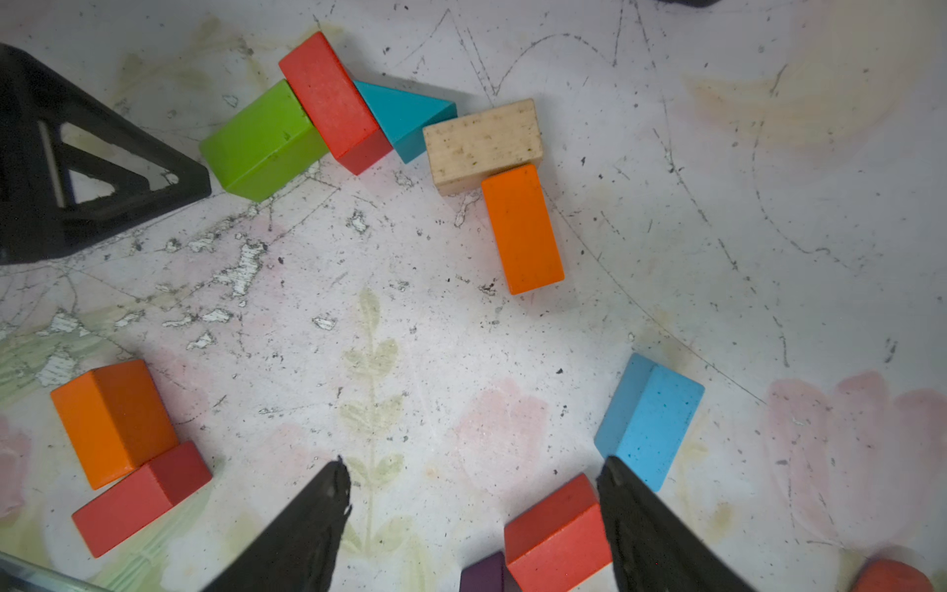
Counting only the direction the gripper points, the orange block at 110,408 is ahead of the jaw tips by 8 centimeters.
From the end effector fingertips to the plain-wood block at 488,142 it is 15 centimeters.
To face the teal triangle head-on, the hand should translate 4 centimeters left and 9 centimeters up.
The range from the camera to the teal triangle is 18 centimeters.
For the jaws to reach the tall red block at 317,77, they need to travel 8 centimeters left, 10 centimeters up and 14 centimeters forward.
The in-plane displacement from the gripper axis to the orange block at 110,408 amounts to 21 centimeters left and 5 centimeters down.
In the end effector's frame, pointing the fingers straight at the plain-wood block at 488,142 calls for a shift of 1 centimeter right and 7 centimeters up.
